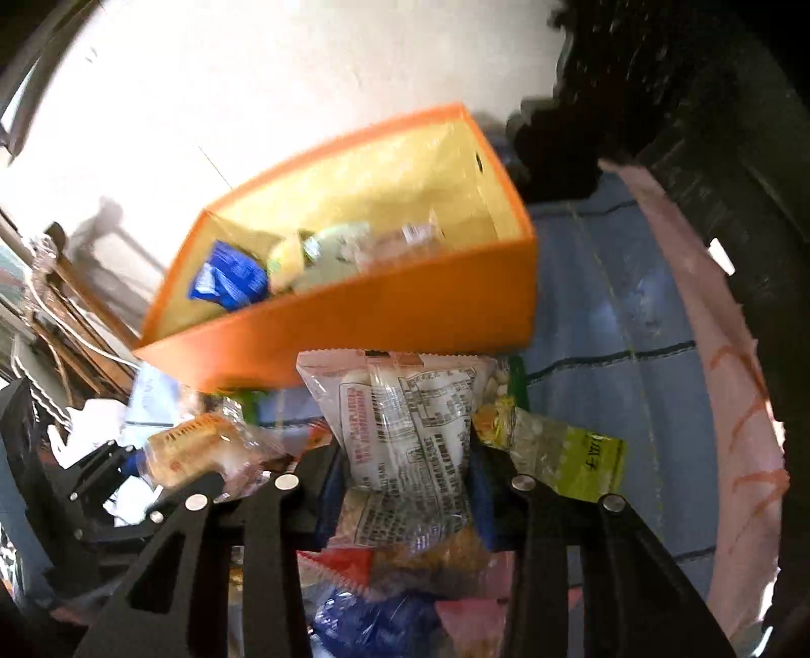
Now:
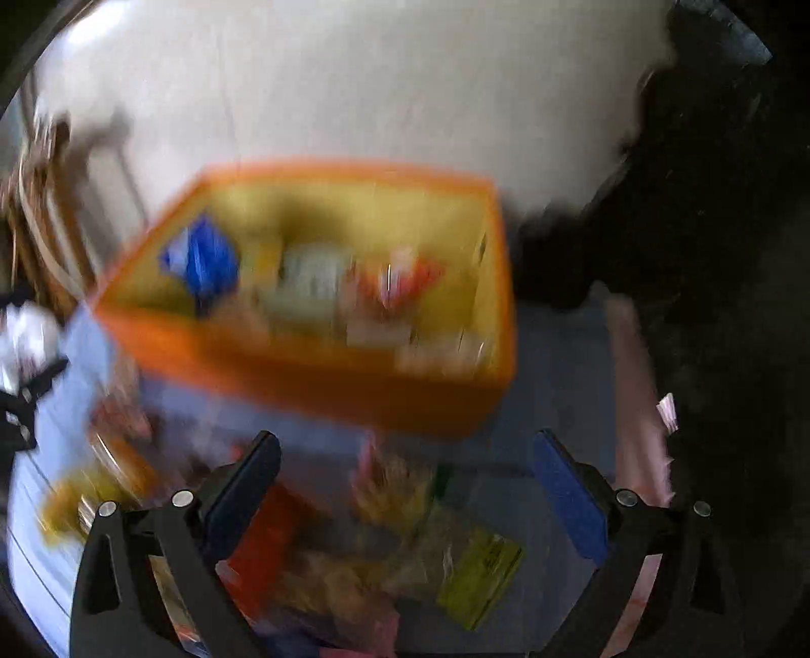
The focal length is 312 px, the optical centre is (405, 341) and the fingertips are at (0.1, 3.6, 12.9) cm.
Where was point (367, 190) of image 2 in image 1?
[352, 157]
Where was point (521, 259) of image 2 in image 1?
[521, 165]
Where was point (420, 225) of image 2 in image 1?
[415, 169]
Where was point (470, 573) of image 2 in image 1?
[575, 479]
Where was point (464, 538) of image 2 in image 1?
[557, 442]
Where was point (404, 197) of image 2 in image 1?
[388, 149]
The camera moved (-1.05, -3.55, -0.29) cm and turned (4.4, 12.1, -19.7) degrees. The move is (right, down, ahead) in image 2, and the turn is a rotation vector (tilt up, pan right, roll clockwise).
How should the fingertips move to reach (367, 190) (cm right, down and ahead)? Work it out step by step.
In image 1: (352, 157)
Lens distortion: too large to triangulate
Estimated depth ≈ 29.2 cm
Right of the camera ≈ -3.9 cm
Down from the camera ≈ -15.6 cm
From the fingertips = (right, down, depth) - fingertips = (-3.9, -15.6, 29.2) - (0.1, 3.6, 12.9) = (-4.0, -19.2, 16.3) cm
Between the fingers? no
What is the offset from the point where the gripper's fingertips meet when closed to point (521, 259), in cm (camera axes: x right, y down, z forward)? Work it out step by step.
In image 1: (521, 165)
Lens distortion: too large to triangulate
Estimated depth ≈ 30.5 cm
Right of the camera ≈ 12.3 cm
Down from the camera ≈ -8.7 cm
From the fingertips = (right, down, depth) - fingertips = (12.3, -8.7, 30.5) - (0.1, 3.6, 12.9) = (12.2, -12.3, 17.6) cm
Between the fingers? no
